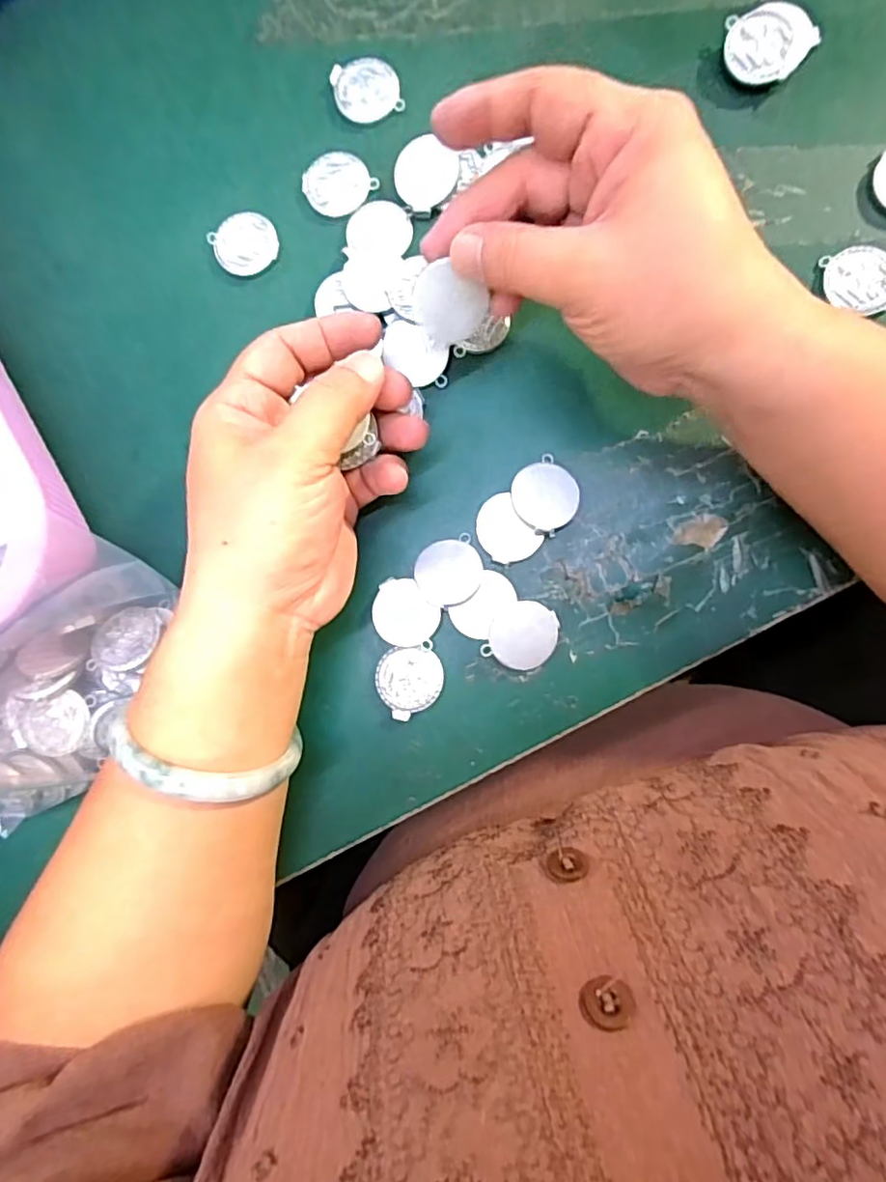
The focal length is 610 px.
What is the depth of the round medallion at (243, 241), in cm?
28.3
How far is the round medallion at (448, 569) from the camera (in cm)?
26.3
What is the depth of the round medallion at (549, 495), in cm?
26.2
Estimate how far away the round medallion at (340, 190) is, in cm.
27.9
